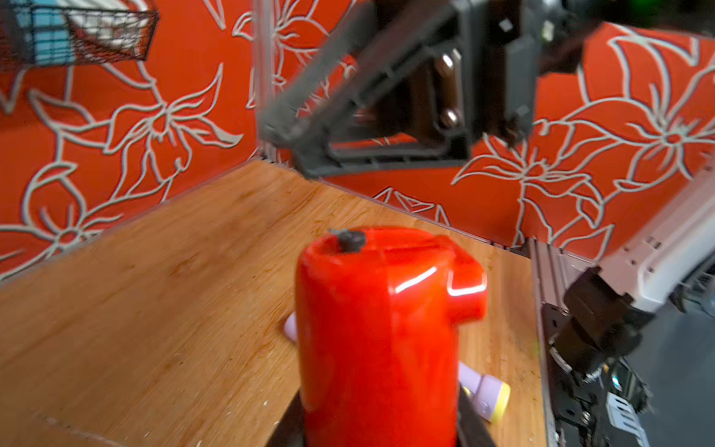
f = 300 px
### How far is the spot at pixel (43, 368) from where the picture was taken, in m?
0.361 m.

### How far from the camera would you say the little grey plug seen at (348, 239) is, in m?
0.070 m.

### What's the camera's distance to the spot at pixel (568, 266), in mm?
631 mm.

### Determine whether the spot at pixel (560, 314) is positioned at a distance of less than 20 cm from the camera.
No.

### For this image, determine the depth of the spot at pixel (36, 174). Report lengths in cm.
44.8 cm.

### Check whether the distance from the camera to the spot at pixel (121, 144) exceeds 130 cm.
No.

